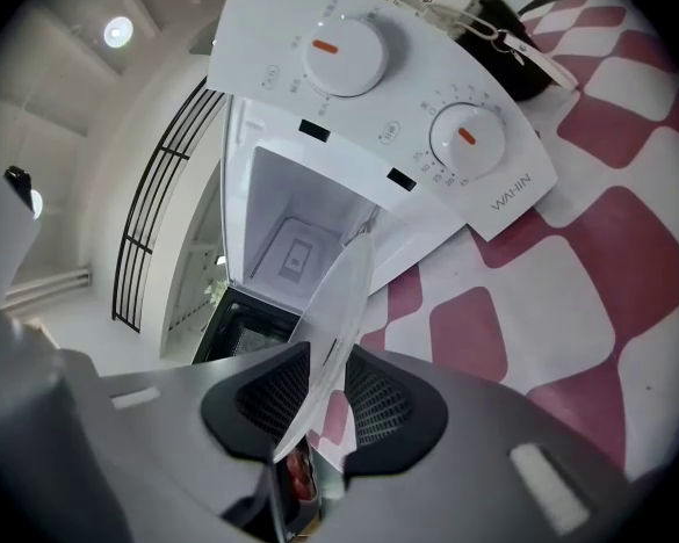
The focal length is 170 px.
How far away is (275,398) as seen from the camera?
0.08 meters

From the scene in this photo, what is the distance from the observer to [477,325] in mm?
128

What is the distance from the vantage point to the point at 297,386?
0.325 feet

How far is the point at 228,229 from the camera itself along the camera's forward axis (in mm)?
211

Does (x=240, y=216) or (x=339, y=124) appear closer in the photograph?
(x=339, y=124)

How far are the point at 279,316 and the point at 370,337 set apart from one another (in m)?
0.19

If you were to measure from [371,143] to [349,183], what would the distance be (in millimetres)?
51

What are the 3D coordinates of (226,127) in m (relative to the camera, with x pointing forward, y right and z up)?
(0.107, -0.095, 0.124)

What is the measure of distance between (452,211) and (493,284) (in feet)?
0.24

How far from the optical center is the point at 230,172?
14.4 cm

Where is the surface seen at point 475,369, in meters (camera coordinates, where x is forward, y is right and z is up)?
(0.113, 0.110, -0.079)

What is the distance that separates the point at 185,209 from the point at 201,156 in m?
0.80

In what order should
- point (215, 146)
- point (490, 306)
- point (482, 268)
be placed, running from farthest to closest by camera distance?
point (215, 146) > point (482, 268) > point (490, 306)

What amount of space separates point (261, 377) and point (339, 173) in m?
0.15

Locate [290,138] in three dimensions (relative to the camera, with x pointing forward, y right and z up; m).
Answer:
(0.115, -0.037, 0.105)

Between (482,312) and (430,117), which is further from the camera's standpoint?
(482,312)

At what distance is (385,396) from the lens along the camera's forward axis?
0.244 feet

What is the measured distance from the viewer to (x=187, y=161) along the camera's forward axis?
176.4 centimetres

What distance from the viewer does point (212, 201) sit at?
2118 mm

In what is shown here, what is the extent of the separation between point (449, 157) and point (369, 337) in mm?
267

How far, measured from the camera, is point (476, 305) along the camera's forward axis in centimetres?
13.6

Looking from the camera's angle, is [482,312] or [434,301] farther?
[434,301]

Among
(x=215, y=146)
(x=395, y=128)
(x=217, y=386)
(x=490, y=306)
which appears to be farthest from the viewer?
(x=215, y=146)
